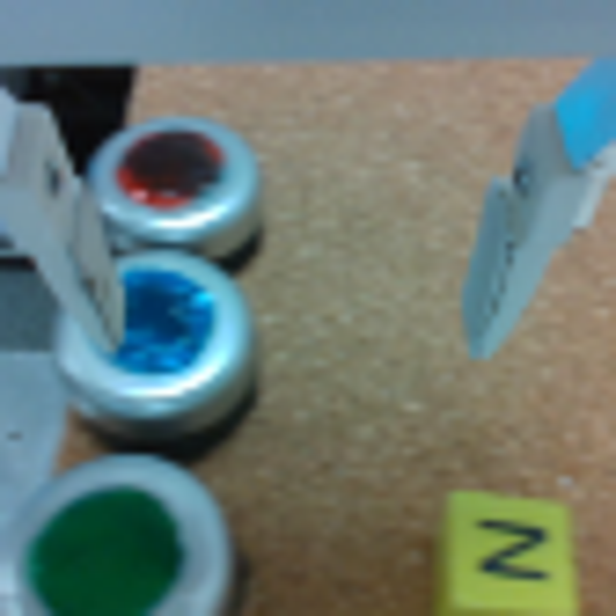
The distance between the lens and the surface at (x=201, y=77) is 39.8 cm.
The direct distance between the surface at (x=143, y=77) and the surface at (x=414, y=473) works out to 24.8 cm.
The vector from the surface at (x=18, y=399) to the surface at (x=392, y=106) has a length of 55.1 cm.
